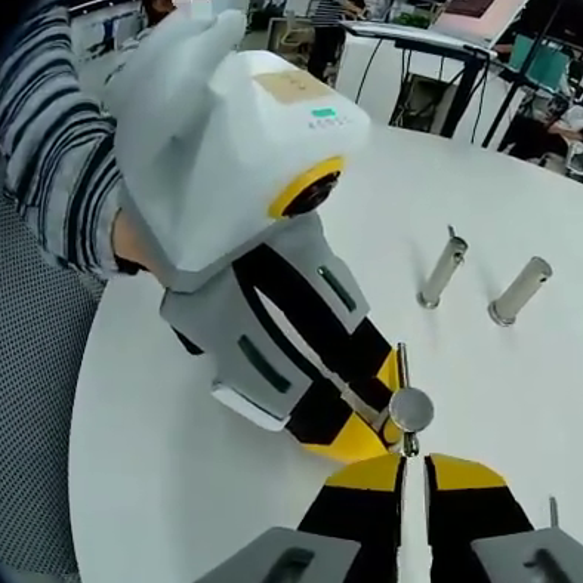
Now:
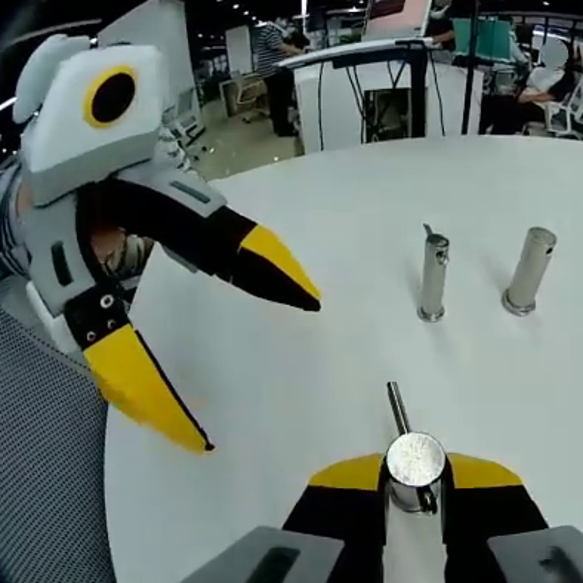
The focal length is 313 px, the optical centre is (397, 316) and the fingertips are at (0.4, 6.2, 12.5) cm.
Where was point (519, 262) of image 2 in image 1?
[514, 281]
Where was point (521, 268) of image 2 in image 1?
[514, 287]
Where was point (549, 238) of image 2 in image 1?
[546, 270]
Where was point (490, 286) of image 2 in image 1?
[481, 293]
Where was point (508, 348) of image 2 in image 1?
[485, 349]
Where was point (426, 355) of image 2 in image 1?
[420, 334]
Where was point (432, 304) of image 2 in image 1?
[433, 293]
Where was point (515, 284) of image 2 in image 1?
[504, 298]
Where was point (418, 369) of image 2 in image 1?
[413, 342]
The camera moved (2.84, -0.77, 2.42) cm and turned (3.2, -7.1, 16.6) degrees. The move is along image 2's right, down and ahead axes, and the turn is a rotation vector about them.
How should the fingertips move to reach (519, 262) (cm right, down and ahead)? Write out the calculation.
Same point in image 1: (514, 281)
Lens distortion: small
Corrected for the turn = (514, 281) rotated by (-3.2, 7.1, -16.6) degrees = (546, 258)
Shift in x = 546 - 519 = 27 px
Pixels from centre = 546 - 397 = 149 px
Depth = (focal length × move right - pixels from centre × move ahead) / shift = (313 × 2.84 - 149 × 2.42) / 27 = (888.92 - 360.58) / 27 = 528.34 / 27 = 19.6 cm
Right of the camera ≈ 8.1 cm
Down from the camera ≈ -3.6 cm
From the fingertips = (right, down, depth) - fingertips = (8.1, -3.6, 19.6) - (0.4, 6.2, 12.5) = (7.7, -9.8, 7.1) cm
Between the fingers? no
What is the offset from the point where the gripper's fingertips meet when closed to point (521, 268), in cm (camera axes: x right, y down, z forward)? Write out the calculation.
Same point in image 1: (514, 287)
Lens distortion: too large to triangulate
Estimated depth ≈ 19.6 cm
Right of the camera ≈ 8.3 cm
Down from the camera ≈ -3.2 cm
From the fingertips = (right, down, depth) - fingertips = (8.3, -3.2, 19.6) - (0.4, 6.2, 12.5) = (7.9, -9.4, 7.1) cm
Between the fingers? no
